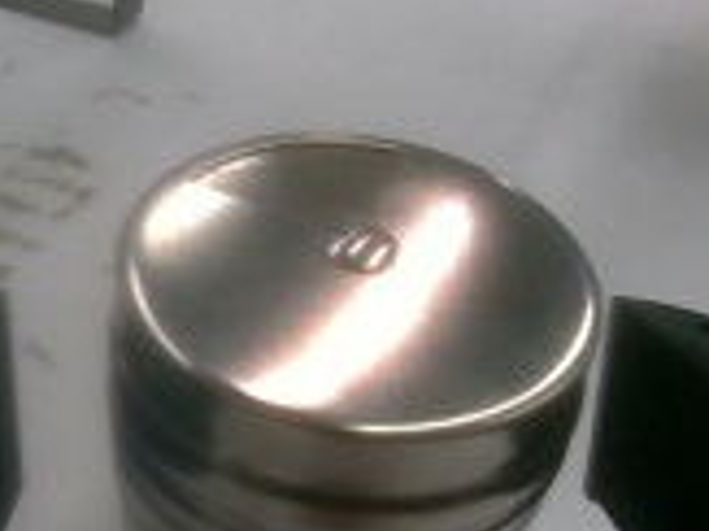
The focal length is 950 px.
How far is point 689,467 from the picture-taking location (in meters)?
0.09

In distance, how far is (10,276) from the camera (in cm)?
18.6

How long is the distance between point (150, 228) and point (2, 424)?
0.103 ft

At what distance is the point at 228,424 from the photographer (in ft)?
0.22

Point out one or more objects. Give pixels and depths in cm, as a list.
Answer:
- can (350, 459): 6.6 cm

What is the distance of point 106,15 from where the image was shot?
0.905ft

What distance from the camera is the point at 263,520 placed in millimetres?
70

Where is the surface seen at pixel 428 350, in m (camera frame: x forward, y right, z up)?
(0.072, 0.005, -0.006)

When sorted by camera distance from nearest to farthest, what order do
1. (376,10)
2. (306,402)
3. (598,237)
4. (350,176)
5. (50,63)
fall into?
(306,402) < (350,176) < (598,237) < (50,63) < (376,10)

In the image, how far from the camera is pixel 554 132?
0.26 m

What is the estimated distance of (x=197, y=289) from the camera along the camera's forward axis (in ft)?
0.24

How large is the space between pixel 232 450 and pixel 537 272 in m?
0.03

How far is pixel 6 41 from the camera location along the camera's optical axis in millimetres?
262

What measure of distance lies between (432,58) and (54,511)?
18.7 centimetres

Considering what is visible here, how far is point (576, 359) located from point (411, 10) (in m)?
0.25

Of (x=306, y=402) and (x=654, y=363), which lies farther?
(x=654, y=363)

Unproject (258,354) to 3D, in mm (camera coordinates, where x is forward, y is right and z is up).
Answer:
(68, -7, -7)

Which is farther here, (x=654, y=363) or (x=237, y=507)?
(x=654, y=363)
